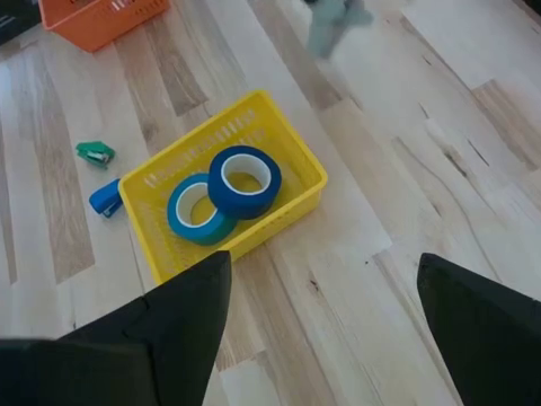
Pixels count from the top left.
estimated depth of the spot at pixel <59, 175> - 0.430 m
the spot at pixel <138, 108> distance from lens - 0.432 m
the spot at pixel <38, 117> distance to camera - 0.477 m
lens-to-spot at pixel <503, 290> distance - 0.076 m
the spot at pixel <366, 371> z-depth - 0.267 m
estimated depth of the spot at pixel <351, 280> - 0.294 m
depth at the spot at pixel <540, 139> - 0.288 m
